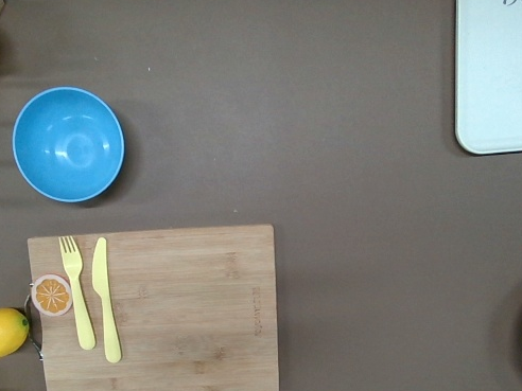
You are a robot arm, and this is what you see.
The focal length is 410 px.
On a crowded shelf, which would be harder to squeeze into a gap, the cutting board at (193,289) or the orange at (51,290)? Answer: The cutting board
To bring the orange at (51,290) to the middle of the view, should the image content be dragged right or left? Answer: Right
Suppose the orange at (51,290) gets the label 'smaller item' and the cutting board at (193,289) gets 'larger item'. Is that labeling mistaken? Answer: No
